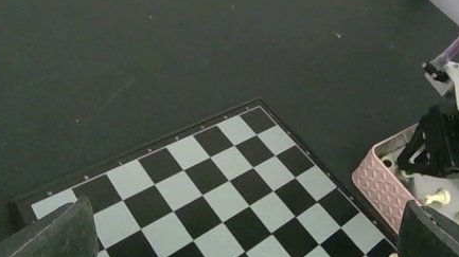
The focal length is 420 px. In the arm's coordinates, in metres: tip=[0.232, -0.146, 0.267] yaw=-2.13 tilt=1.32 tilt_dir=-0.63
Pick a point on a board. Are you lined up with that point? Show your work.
Board: pixel (229, 234)
Spot straight below the gripper: below the picture
Offset right in the picture ~ 0.046 m
Offset up in the picture ~ 0.136 m
Picture right, in the arm's axes = (cos(yaw), sin(yaw)) = (cos(-2.13), sin(-2.13)) = (-0.531, -0.848)
Picture up, in the arm's axes = (-sin(yaw), cos(yaw)) = (0.848, -0.531)
Move = offset right * picture right + offset up * picture up = 0.046 * (-0.531, -0.848) + 0.136 * (0.848, -0.531) = (0.091, -0.111) m
Goal = tip + move = (0.232, -0.146) + (0.091, -0.111) = (0.323, -0.257) m
Length of the move = sqrt(0.091**2 + (-0.111)**2) = 0.144 m
Lined up (within 0.02 m)? 0.144 >= 0.02, so no
